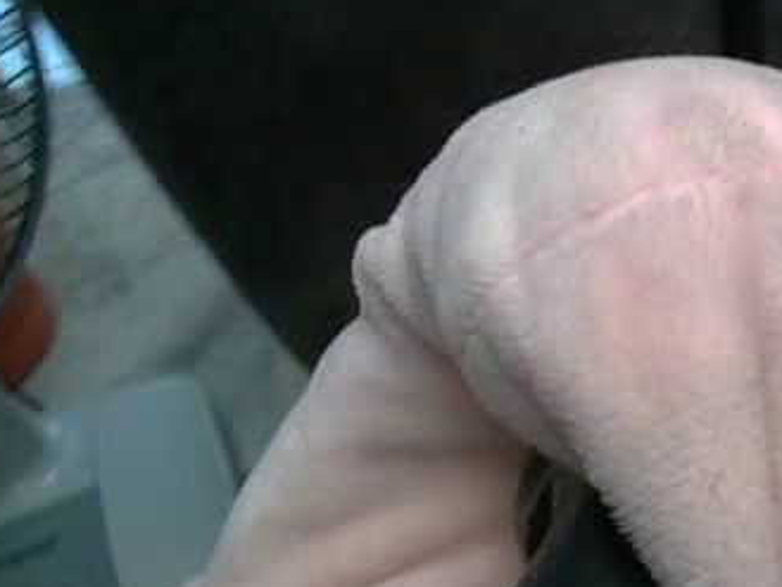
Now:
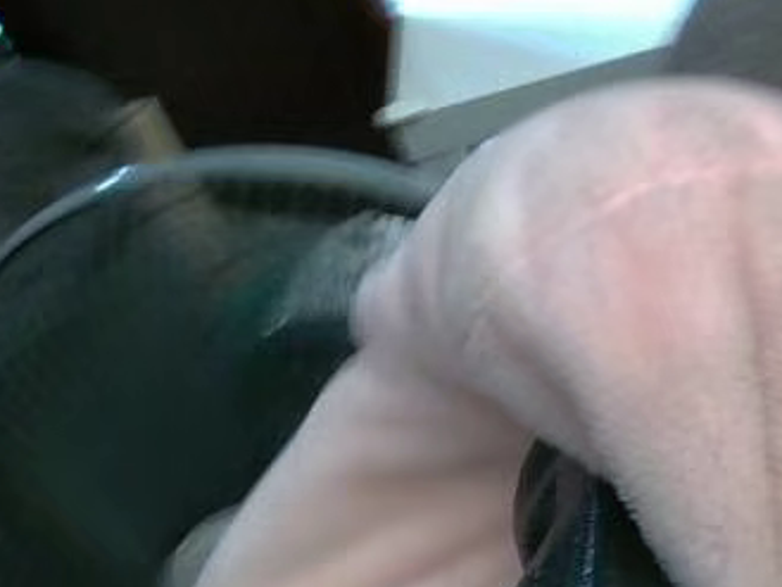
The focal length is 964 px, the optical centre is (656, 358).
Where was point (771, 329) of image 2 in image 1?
moved
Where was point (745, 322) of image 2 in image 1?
moved
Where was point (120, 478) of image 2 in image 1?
out of view
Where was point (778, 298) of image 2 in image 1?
moved
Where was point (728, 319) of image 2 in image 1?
moved
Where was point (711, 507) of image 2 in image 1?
moved
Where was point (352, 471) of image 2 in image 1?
moved
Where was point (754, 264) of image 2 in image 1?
moved
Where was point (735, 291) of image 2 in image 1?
moved
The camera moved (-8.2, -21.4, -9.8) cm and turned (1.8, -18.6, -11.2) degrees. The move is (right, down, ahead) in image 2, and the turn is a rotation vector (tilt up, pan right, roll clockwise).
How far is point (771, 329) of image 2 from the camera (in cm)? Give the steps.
Match in image 1: it moved, so can't triangulate
Depth by eye ≈ 6.5 cm
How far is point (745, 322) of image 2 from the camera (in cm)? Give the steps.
Match in image 1: it moved, so can't triangulate
Depth by eye ≈ 6.5 cm
